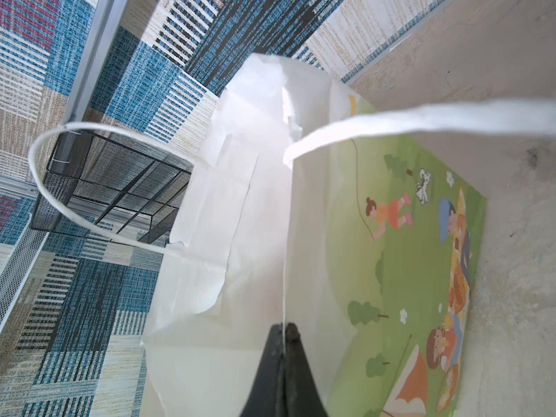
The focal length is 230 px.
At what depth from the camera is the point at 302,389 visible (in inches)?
2.53

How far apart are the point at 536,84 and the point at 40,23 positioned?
73.5 cm

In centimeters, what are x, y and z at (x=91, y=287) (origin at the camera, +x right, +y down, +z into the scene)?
(-61.2, 24.3, 78.4)

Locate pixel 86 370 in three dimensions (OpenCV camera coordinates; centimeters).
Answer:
(-56.5, 44.6, 70.7)

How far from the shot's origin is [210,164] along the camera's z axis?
235 mm

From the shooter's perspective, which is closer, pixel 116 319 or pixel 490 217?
pixel 490 217

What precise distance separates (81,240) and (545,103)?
112.9 cm

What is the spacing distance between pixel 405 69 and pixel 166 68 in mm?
459

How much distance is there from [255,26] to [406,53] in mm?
274

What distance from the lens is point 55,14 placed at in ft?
1.29

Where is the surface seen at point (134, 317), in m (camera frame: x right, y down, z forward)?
(-0.504, 0.357, 0.836)

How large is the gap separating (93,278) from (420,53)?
1.05 metres

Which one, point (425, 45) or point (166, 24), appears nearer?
point (425, 45)

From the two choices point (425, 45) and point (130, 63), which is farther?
point (130, 63)

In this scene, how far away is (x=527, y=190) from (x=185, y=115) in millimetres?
627

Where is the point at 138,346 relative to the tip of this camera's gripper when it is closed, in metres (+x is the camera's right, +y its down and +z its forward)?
(-0.479, 0.390, 0.719)

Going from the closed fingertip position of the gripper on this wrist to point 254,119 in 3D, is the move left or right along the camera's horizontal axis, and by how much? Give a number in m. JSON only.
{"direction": "left", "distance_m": 0.023}

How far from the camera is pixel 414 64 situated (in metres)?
0.39

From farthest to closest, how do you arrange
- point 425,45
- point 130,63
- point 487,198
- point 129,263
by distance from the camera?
point 129,263 > point 130,63 > point 425,45 > point 487,198

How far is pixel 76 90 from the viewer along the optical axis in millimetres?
461

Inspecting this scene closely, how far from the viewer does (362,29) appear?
17.29 inches

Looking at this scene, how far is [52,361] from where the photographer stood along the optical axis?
66.6cm

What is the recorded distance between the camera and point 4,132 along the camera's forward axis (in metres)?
0.58

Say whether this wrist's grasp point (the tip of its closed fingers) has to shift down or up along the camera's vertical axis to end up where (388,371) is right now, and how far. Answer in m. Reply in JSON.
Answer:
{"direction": "down", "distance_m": 0.052}

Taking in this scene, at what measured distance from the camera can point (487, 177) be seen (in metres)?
0.27

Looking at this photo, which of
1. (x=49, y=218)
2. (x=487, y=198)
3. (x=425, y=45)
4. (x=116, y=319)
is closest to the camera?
(x=487, y=198)

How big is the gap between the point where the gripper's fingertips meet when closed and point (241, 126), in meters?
0.17
